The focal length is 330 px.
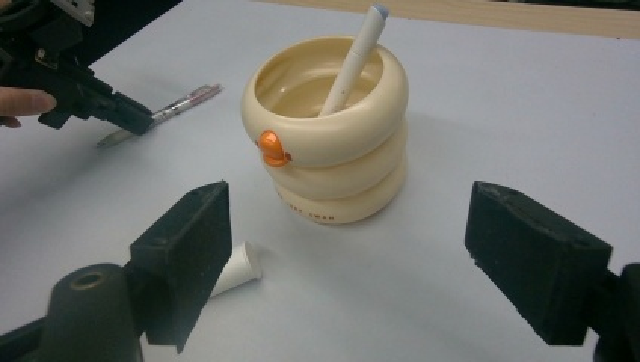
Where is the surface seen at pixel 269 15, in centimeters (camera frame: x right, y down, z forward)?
(-7.2, -23.7, 47.0)

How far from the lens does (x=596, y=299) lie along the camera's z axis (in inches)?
2.52

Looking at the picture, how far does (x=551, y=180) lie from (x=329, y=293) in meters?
0.174

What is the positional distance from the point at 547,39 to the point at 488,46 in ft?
0.173

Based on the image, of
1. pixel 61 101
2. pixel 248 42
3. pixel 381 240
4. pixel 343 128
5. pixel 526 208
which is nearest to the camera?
pixel 526 208

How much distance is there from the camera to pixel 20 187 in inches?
13.50

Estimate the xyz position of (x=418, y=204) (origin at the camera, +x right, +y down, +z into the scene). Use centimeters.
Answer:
(7.3, 1.8, 24.0)

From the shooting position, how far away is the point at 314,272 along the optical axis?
22.4 cm

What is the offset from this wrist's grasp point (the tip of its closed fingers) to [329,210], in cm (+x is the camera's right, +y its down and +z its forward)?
(-0.2, 1.3, 10.7)

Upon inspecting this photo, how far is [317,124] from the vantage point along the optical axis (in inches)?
6.60

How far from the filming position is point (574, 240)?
6.5cm

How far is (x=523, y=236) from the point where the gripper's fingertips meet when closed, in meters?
0.054

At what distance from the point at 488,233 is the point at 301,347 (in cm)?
15.1

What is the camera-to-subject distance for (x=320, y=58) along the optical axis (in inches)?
9.04

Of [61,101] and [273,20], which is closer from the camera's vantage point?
[61,101]

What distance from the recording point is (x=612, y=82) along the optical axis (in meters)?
0.271

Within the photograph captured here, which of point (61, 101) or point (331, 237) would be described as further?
point (61, 101)

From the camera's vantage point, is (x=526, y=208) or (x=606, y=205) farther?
(x=606, y=205)

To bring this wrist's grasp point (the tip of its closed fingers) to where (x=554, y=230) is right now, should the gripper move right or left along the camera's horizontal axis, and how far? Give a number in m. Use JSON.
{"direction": "right", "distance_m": 0.041}

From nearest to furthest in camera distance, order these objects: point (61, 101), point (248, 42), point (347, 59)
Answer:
point (347, 59)
point (61, 101)
point (248, 42)

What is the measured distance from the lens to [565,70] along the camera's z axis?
0.289m

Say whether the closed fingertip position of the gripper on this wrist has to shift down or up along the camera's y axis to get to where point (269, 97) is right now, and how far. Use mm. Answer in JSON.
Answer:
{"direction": "up", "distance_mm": 63}

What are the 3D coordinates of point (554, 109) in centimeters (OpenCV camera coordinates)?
(19.3, -5.8, 26.6)

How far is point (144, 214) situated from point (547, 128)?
34.2 cm

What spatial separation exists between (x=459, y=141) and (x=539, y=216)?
20.6 centimetres

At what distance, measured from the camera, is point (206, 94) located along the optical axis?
0.375 meters

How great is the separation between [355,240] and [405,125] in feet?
0.282
